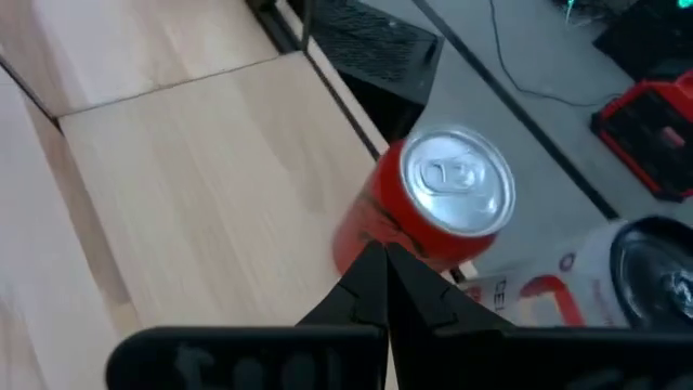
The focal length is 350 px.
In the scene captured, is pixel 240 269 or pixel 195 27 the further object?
pixel 195 27

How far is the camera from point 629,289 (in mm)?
108

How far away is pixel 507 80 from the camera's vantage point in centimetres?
175.7

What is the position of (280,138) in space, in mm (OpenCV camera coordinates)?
(-55, -46, 277)

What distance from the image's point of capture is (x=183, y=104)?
10.67 inches

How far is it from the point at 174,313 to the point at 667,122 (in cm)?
190.8

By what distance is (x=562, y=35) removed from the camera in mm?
2027

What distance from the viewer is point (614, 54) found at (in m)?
1.988

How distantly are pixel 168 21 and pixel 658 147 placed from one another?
189.1 cm

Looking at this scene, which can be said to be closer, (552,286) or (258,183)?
(552,286)

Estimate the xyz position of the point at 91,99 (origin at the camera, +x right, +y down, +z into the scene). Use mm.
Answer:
(-227, -85, 305)

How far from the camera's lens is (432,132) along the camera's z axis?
0.151 m

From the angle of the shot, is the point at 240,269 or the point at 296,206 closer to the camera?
the point at 240,269

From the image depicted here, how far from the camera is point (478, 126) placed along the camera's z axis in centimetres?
158.0

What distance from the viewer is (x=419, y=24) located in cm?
178.0

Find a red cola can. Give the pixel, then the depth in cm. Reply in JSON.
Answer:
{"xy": [434, 206], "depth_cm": 13.7}

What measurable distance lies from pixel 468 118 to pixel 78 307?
1586 mm

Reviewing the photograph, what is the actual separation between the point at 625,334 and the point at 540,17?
2529 mm
